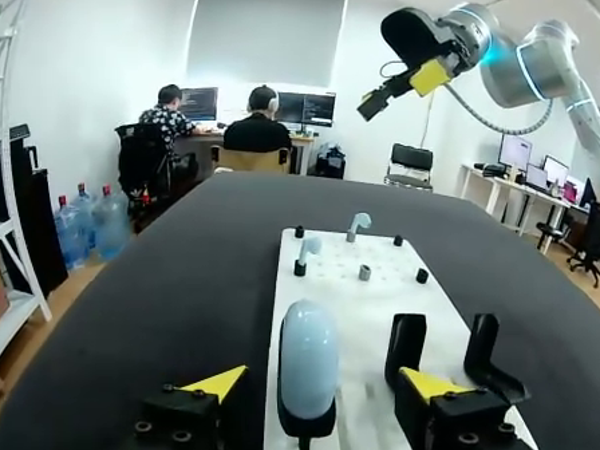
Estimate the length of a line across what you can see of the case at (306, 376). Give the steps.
True size: about 2.5 cm
Endpoints: (277, 376), (338, 376)
Size in pixels = 338 - 277 = 61 px
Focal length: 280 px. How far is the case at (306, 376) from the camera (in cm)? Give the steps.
Distance = focal length * true size / size in pixels = 280 * 2.5 / 61 = 11.5 cm
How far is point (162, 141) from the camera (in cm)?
157.5
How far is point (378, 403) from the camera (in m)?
0.145
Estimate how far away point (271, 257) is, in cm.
29.4
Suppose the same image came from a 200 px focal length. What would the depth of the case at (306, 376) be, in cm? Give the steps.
Distance = focal length * true size / size in pixels = 200 * 2.5 / 61 = 8.2 cm
